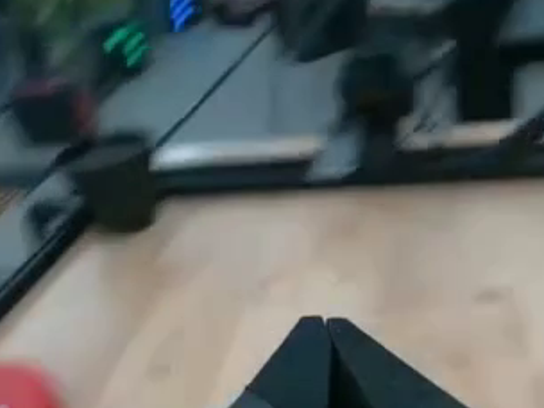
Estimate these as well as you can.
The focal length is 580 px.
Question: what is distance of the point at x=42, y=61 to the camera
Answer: Roughly 168.9 inches.

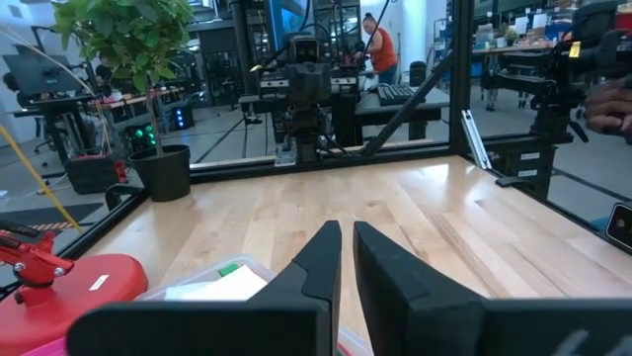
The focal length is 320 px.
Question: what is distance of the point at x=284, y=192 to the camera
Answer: Roughly 25.8 inches.

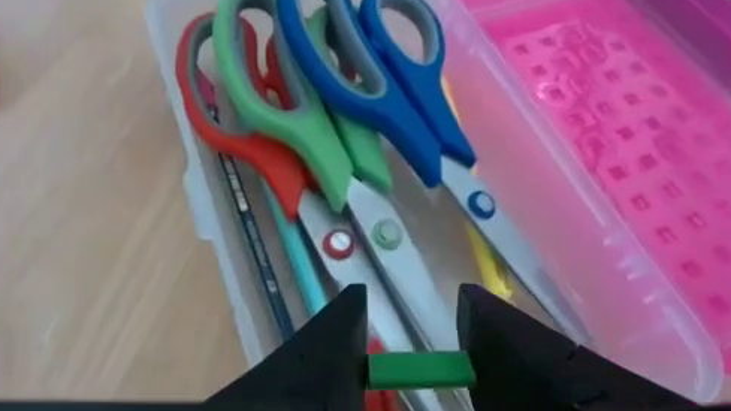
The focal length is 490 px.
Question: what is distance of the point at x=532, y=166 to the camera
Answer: Roughly 7.3 inches.

